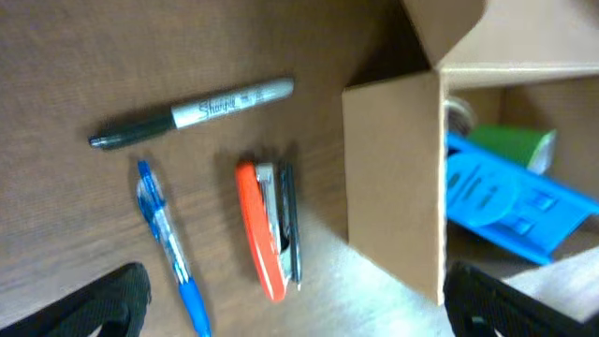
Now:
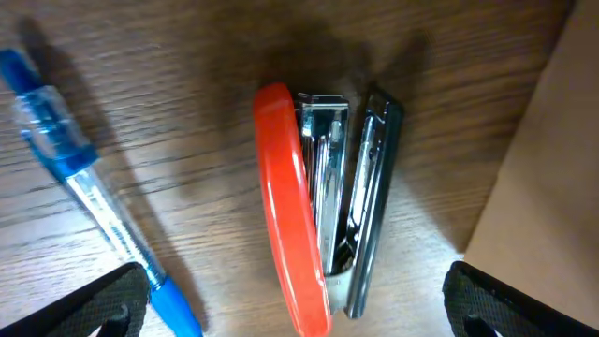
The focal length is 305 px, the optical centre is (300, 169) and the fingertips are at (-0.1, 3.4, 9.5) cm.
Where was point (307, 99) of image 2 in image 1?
[257, 165]
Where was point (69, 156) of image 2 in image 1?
[157, 204]
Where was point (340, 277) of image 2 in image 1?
[284, 252]
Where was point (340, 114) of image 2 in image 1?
[269, 170]
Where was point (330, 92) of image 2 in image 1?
[264, 166]
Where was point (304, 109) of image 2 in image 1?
[256, 169]
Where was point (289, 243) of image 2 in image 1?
[257, 231]
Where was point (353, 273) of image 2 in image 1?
[290, 249]
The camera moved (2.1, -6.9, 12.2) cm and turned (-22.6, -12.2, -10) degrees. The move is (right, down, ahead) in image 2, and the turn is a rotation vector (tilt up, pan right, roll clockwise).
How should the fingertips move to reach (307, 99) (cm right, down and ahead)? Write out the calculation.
In image 1: (257, 165)
Lens distortion: small
With the camera's turn undone = (257, 165) rotated by (22.6, 12.2, 10) degrees = (335, 36)
Shift in y = 36 - 99 = -63 px
Pixels from centre = 36 - 169 = -133 px
Depth = (focal length · move down - pixels from centre · move ahead) / shift = (305 · (-6.9) - (-133) · 12.2) / (-63) = (-2104.5 - (-1622.6)) / (-63) = -481.9 / (-63) = 7.6 cm
Right of the camera = (x - centre x) · depth / focal length = (307 - 300) · 7.6 / 305 = 0.2 cm
Down from the camera = (y - centre y) · depth / focal length = (99 - 169) · 7.6 / 305 = -1.7 cm
Offset = (right, down, depth) - fingertips = (0.2, -1.7, 7.6) - (-0.1, 3.4, 9.5) = (0.3, -5.1, -1.9) cm
Between the fingers? no
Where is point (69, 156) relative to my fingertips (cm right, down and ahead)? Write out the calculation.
In image 1: (157, 204)
Lens distortion: small
With the camera's turn undone = (157, 204) rotated by (22.6, 12.2, 10) degrees = (232, 64)
Shift in x = 232 - 69 = 163 px
Pixels from centre = 232 - 300 = -68 px
Depth = (focal length · move right - pixels from centre · move ahead) / shift = (305 · 2.1 - (-68) · 12.2) / 163 = (640.5 - (-829.6)) / 163 = 1470.1 / 163 = 9.0 cm
Right of the camera = (x - centre x) · depth / focal length = (69 - 300) · 9.0 / 305 = -6.8 cm
Down from the camera = (y - centre y) · depth / focal length = (156 - 169) · 9.0 / 305 = -0.4 cm
Offset = (right, down, depth) - fingertips = (-6.8, -0.4, 9.0) - (-0.1, 3.4, 9.5) = (-6.7, -3.8, -0.5) cm
Between the fingers? no
